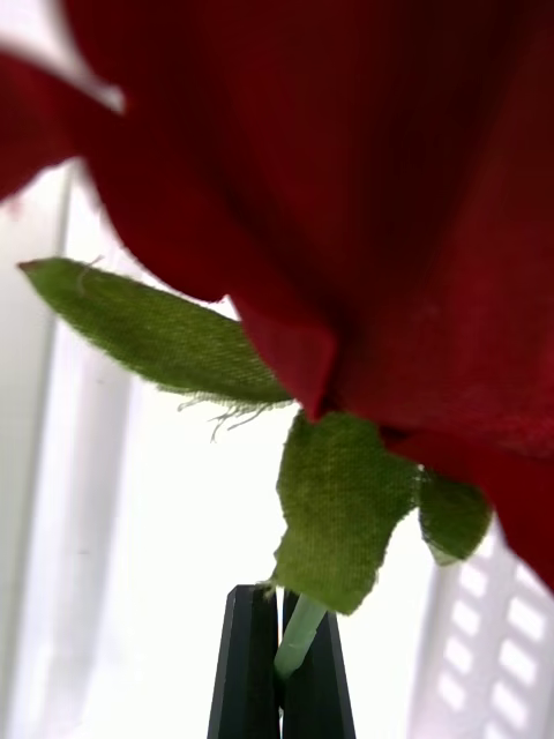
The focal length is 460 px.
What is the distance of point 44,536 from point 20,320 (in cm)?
11.6

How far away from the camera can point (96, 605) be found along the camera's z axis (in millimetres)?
244

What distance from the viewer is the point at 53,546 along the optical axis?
0.780 feet

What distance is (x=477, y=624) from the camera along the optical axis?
10.66 inches

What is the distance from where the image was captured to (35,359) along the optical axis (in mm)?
236

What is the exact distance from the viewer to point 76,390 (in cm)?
23.4

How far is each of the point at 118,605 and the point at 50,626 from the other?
34 millimetres

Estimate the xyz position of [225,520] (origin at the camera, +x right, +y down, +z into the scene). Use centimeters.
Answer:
(-2.6, 8.5, 25.9)

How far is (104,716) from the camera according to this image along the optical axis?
25.1 cm

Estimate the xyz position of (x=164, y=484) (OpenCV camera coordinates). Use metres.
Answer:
(-0.058, 0.062, 0.248)

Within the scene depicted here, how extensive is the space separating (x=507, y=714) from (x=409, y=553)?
0.093 metres

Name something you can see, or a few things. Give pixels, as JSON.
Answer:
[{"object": "red rose", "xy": [381, 174]}]

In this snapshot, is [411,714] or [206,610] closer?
[206,610]

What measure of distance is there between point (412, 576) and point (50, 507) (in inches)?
8.85

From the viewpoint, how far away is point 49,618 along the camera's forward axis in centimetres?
23.3

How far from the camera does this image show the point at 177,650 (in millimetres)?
259

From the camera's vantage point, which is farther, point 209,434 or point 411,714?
point 411,714
